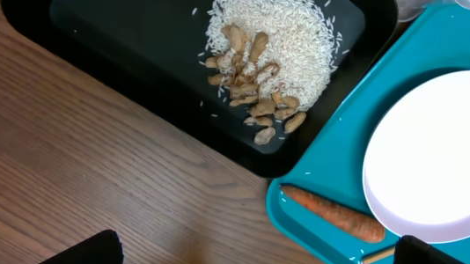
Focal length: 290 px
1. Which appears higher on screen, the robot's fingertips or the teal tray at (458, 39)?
The teal tray at (458, 39)
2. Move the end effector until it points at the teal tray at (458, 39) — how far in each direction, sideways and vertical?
Right 19.1 cm, up 4.4 cm
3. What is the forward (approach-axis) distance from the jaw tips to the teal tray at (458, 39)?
21.9 cm
